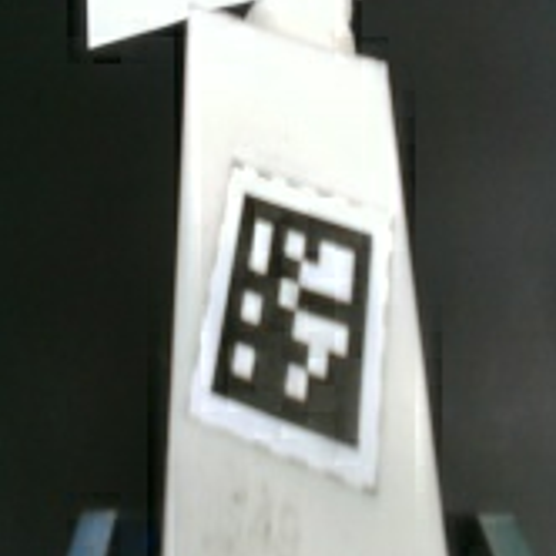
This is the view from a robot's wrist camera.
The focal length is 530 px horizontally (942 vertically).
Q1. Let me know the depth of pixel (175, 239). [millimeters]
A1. About 184 mm

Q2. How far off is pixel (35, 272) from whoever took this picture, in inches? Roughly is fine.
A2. About 7 in

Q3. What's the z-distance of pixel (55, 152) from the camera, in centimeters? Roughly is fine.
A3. About 20 cm

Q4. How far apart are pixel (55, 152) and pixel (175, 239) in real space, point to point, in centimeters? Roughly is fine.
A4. About 5 cm

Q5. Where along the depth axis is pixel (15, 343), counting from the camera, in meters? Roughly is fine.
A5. About 0.17 m

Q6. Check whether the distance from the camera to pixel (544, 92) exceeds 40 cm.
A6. No

